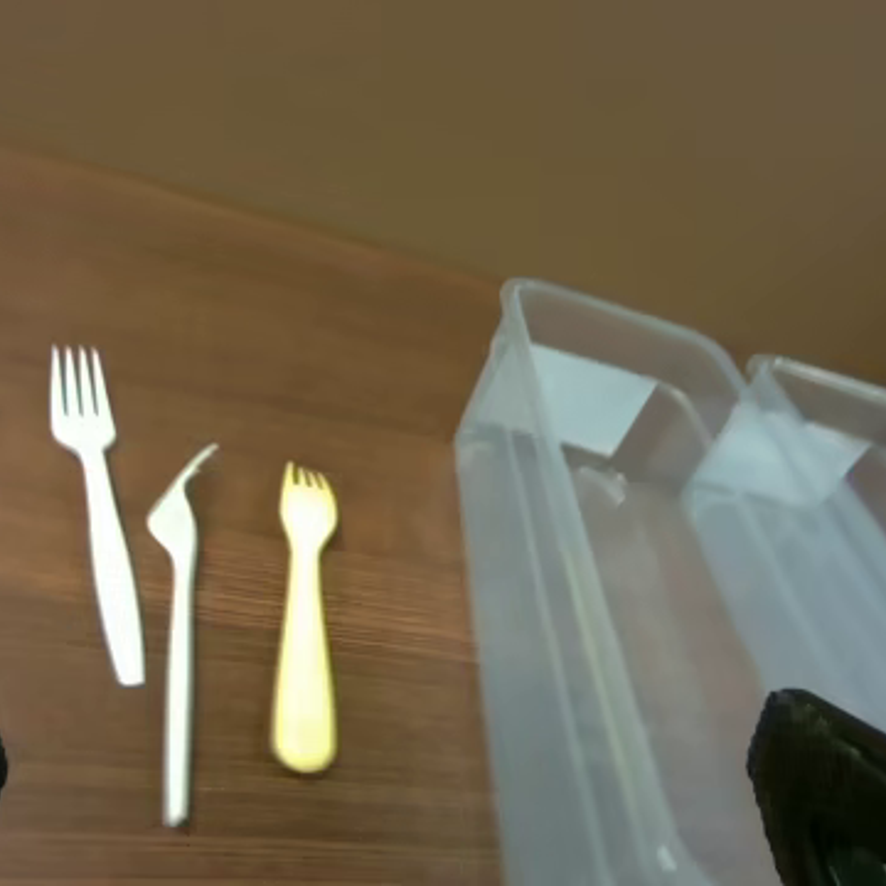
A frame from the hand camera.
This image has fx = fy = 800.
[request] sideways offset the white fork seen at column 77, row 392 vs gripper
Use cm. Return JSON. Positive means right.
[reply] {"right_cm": -14.8}
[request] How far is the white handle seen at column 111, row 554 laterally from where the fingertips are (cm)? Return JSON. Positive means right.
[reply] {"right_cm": -10.7}
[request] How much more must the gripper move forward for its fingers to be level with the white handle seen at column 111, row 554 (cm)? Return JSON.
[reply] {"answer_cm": 19.5}
